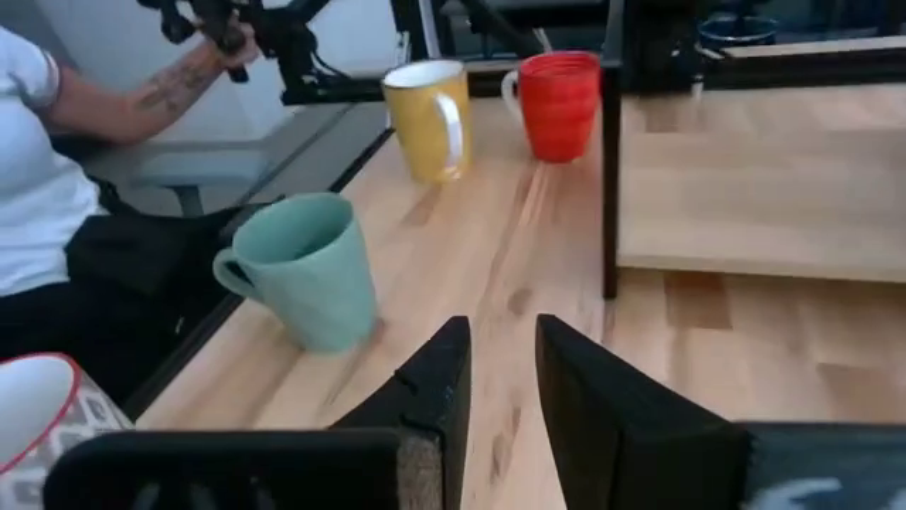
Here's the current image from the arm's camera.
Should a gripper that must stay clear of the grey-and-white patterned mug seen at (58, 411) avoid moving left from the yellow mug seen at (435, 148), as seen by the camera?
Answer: Yes.
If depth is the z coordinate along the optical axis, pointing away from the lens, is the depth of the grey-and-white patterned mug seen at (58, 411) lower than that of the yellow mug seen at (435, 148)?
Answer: Yes.
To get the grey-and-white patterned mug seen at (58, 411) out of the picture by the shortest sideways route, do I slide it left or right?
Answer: Left.
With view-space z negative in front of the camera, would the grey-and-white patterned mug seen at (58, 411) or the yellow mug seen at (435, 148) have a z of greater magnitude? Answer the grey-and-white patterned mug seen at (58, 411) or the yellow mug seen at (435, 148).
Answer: The yellow mug.
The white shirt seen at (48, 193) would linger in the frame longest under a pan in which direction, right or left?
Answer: Left.
